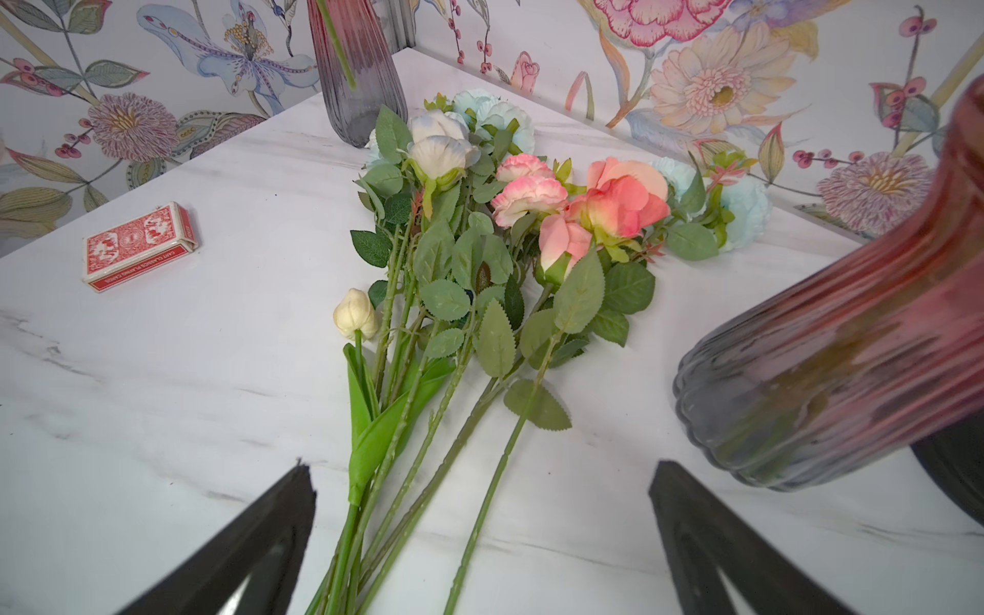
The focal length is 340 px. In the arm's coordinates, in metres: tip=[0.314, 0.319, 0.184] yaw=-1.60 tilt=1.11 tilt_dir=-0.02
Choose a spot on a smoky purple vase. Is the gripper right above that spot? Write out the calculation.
Smoky purple vase: at (353, 74)
Going straight down, the gripper lands at: (487, 539)
Gap right in the image ≈ -0.150 m
Gap up in the image ≈ 0.409 m
Image right, in the arm's axes = (cos(yaw), sin(yaw)) = (cos(-1.60), sin(-1.60)) = (-0.029, -1.000)
Image up, in the arm's axes = (-sin(yaw), cos(yaw)) = (1.000, -0.029)
Move = gap right × image right + gap up × image up = -0.150 × (-0.029, -1.000) + 0.409 × (1.000, -0.029) = (0.413, 0.138) m
Target = tip + move = (0.314, 0.319) + (0.413, 0.138) = (0.727, 0.457) m
Distance to move = √(0.413² + 0.138²) = 0.435 m
Lined up (within 0.02 m)? 0.435 ≥ 0.02, so no
